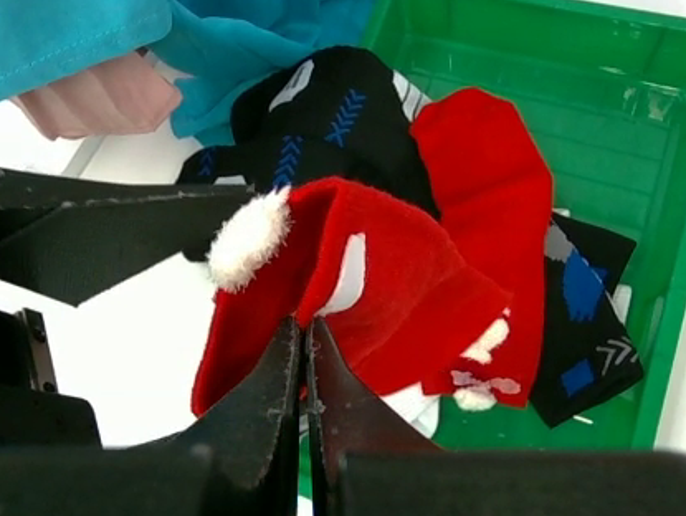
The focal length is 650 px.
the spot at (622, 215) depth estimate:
0.461 m
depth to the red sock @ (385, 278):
0.163 m
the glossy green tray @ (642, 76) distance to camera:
0.482 m
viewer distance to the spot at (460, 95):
0.457 m
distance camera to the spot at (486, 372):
0.417 m
